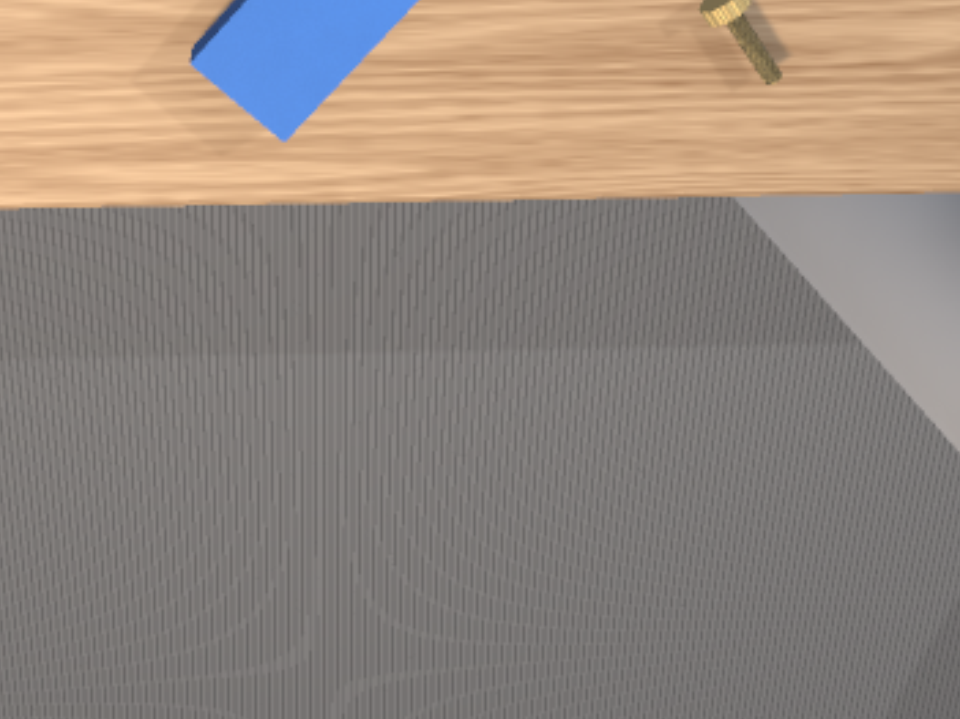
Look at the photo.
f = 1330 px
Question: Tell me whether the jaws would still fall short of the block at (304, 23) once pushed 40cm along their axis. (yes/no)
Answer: no

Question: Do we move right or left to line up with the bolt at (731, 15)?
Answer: right

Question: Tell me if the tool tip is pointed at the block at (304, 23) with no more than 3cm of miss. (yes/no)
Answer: yes

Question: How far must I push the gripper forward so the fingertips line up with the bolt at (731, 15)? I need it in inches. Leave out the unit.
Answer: 9.5

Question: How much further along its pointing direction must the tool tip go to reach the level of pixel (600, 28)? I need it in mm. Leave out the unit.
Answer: 252

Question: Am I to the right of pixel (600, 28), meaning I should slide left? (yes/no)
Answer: no

